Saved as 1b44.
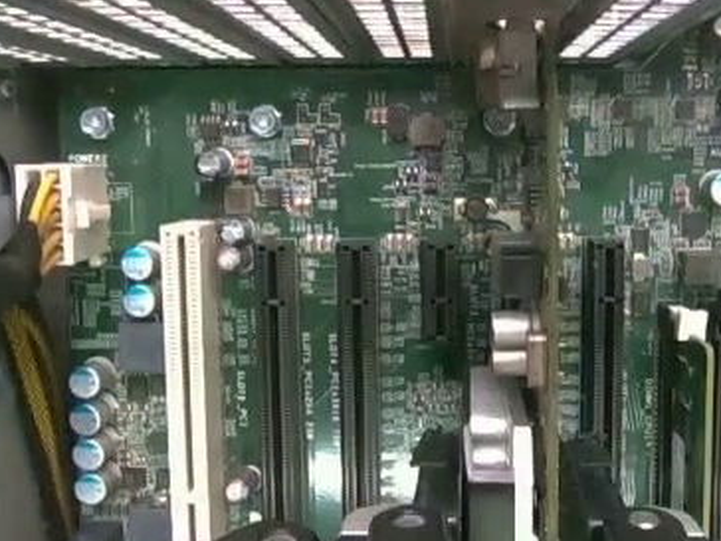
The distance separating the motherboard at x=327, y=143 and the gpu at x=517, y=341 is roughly 8cm.
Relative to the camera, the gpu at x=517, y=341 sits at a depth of 15cm.
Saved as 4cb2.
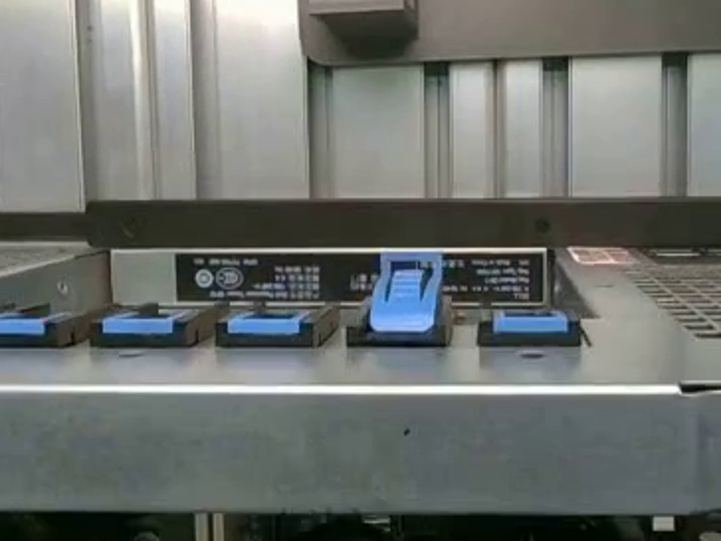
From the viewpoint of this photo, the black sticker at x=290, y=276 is 26cm away.
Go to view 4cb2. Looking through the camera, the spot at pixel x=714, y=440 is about 10cm away.
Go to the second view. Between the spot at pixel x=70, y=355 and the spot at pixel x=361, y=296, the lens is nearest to the spot at pixel x=70, y=355.
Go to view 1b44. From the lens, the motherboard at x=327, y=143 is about 20cm away.
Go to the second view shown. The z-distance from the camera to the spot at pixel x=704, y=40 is 24cm.
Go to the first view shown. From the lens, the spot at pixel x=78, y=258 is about 19cm away.
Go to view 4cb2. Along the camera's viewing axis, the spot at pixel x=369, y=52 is 26cm out.
